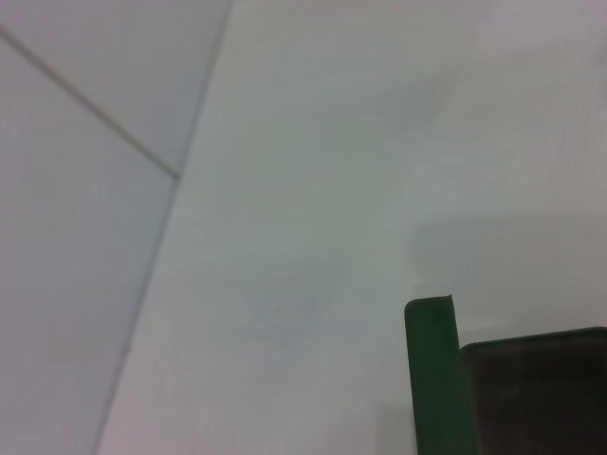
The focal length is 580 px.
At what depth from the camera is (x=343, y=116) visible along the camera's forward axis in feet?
1.461

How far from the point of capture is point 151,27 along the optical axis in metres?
0.496

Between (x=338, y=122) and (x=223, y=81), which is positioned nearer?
(x=338, y=122)

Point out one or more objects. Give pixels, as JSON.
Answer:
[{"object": "case", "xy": [432, 378]}]

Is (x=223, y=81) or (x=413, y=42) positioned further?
(x=223, y=81)

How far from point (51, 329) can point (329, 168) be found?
0.768 ft

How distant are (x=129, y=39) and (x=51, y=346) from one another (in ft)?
0.822

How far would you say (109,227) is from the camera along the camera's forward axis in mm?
465

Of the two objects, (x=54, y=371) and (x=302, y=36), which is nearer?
(x=54, y=371)

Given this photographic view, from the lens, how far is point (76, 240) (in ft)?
1.440

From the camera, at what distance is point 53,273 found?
0.422 m

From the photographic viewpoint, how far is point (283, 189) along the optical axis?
45.3cm

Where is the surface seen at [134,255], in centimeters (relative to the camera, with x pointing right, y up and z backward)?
(-13.6, -2.1, -48.4)

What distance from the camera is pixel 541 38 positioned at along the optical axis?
1.262ft

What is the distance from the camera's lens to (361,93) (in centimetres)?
44.6

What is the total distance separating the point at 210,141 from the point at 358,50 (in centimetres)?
15.5

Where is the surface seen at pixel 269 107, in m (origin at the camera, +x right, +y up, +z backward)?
(-0.024, 0.106, -0.499)

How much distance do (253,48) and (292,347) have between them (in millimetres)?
308
